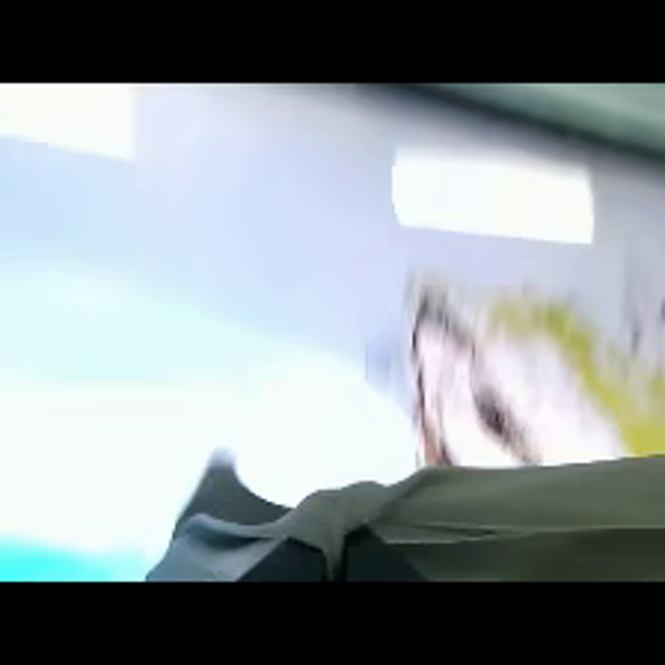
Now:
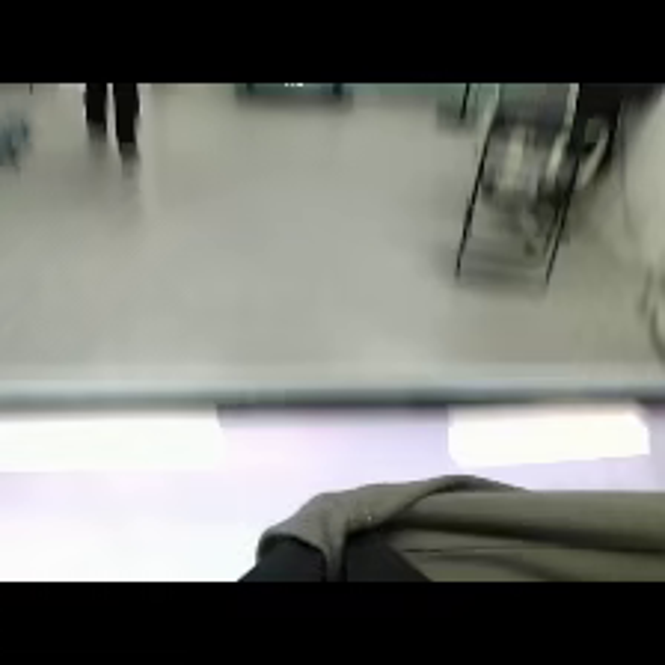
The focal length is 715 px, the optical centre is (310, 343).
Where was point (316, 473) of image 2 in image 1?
[256, 291]
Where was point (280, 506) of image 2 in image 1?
[210, 329]
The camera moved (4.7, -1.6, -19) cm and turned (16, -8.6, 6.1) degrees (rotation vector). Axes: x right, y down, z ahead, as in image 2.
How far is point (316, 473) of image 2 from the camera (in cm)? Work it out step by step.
In image 1: (256, 291)
Lens distortion: small
Corrected for the turn = (256, 291) rotated by (-16, 8.6, -6.1) degrees = (370, 493)
Disparity in x = 370 - 316 = 54 px
Pixels from centre = 370 - 310 = 60 px
Depth = (focal length × move right - pixels from centre × move ahead) / disparity = (715 × 4.7 - 60 × (-19)) / 54 = (3360.5 - (-1140)) / 54 = 4500.5 / 54 = 83.3 cm
